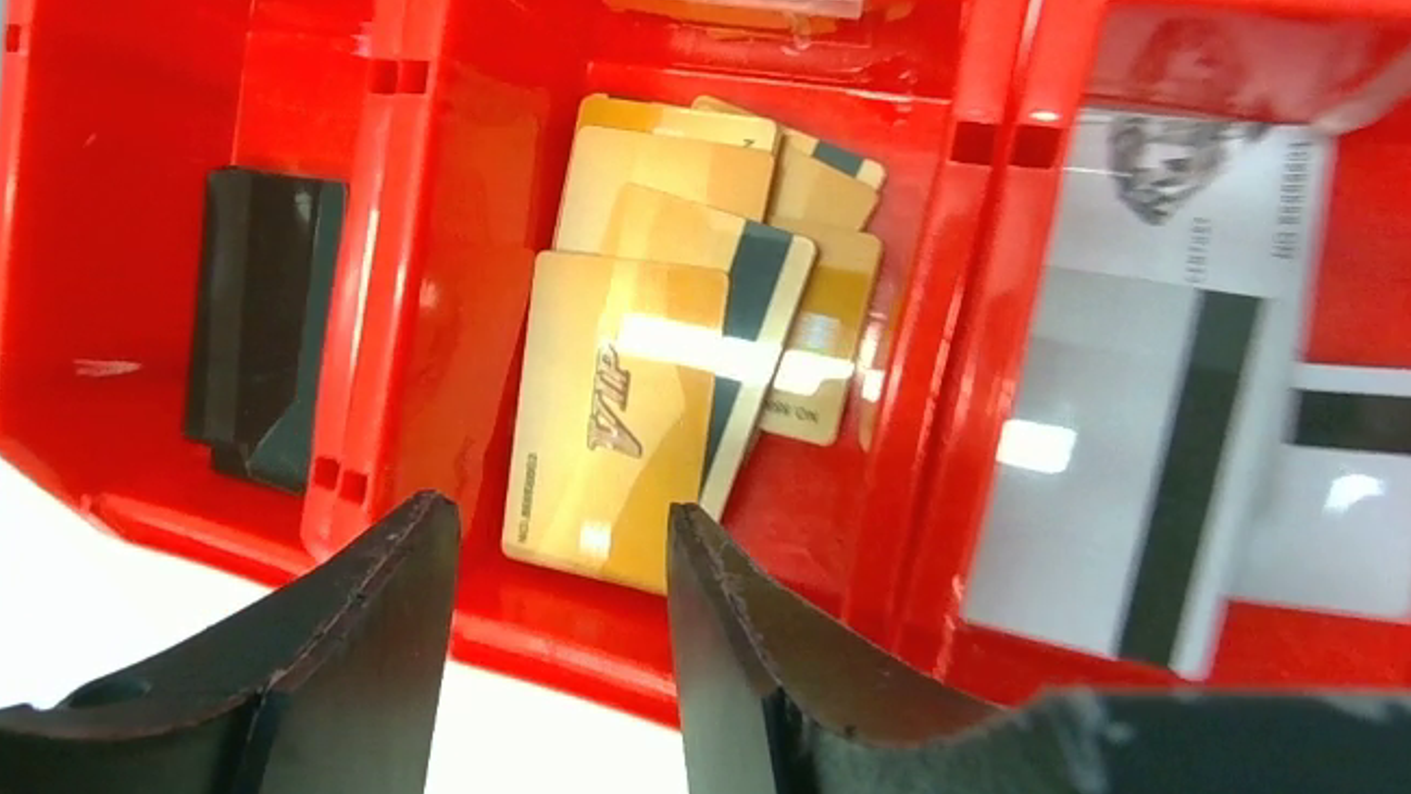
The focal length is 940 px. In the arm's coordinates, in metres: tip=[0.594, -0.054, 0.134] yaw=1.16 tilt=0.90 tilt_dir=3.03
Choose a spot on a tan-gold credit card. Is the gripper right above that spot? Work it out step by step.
Tan-gold credit card: at (616, 394)
Spot straight below the gripper: (710, 464)
Offset right in the image ~ -0.025 m
Offset up in the image ~ 0.017 m
Image right, in the arm's axes = (cos(yaw), sin(yaw)) = (cos(1.16), sin(1.16)) = (0.399, 0.917)
Image up, in the arm's axes = (-sin(yaw), cos(yaw)) = (-0.917, 0.399)
Move = offset right * image right + offset up * image up = -0.025 * (0.399, 0.917) + 0.017 * (-0.917, 0.399) = (-0.026, -0.016) m
New position = tip + move = (0.594, -0.054) + (-0.026, -0.016) = (0.568, -0.070) m
Length of the move = sqrt((-0.026)**2 + (-0.016)**2) = 0.031 m
Lined up (within 0.02 m)? 0.031 >= 0.02, so no
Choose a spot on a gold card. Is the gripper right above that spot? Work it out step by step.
Gold card: at (738, 129)
Spot straight below the gripper: (710, 464)
Offset right in the image ~ 0.006 m
Offset up in the image ~ 0.086 m
Image right, in the arm's axes = (cos(yaw), sin(yaw)) = (cos(1.16), sin(1.16)) = (0.399, 0.917)
Image up, in the arm's axes = (-sin(yaw), cos(yaw)) = (-0.917, 0.399)
Move = offset right * image right + offset up * image up = 0.006 * (0.399, 0.917) + 0.086 * (-0.917, 0.399) = (-0.076, 0.040) m
New position = tip + move = (0.594, -0.054) + (-0.076, 0.040) = (0.518, -0.014) m
Length of the move = sqrt((-0.076)**2 + 0.040**2) = 0.086 m
Lined up (within 0.02 m)? 0.086 >= 0.02, so no
